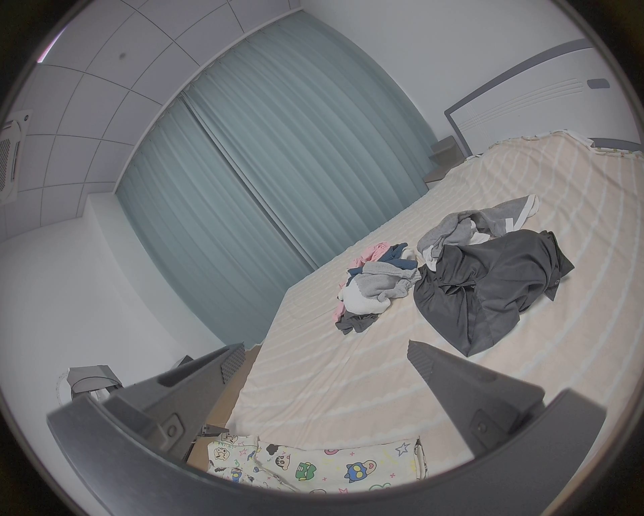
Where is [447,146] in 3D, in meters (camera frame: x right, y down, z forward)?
(1.123, -0.987, 1.169)

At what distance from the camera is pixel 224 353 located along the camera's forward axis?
0.219 ft

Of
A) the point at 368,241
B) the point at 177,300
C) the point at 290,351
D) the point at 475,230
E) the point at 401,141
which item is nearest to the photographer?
the point at 475,230

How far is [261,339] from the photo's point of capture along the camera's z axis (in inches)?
78.95

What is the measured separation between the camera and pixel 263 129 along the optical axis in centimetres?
131.9

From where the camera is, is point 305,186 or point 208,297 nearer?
point 305,186

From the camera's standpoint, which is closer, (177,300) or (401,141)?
(401,141)

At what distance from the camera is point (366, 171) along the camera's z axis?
141.7 cm

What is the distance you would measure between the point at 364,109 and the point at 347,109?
0.156 meters

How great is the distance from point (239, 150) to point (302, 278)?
1367mm

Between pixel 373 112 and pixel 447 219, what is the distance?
141.1 cm

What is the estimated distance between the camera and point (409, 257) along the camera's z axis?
0.588 m

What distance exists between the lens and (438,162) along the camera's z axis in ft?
4.544

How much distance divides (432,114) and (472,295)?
1716 mm

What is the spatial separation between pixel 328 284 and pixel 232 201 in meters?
1.217

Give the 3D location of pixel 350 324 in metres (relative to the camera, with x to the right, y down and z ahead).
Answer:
(0.096, 0.221, 0.552)

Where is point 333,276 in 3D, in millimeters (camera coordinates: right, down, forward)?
(74, 117, 1070)

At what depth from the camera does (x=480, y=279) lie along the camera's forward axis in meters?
0.290

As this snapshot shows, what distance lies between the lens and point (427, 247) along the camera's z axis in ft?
1.695

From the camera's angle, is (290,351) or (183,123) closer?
(290,351)

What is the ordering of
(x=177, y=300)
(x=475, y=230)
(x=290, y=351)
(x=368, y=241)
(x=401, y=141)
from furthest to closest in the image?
1. (x=177, y=300)
2. (x=401, y=141)
3. (x=368, y=241)
4. (x=290, y=351)
5. (x=475, y=230)

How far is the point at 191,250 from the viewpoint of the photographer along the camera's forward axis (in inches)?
64.13

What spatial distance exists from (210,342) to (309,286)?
1.659 metres
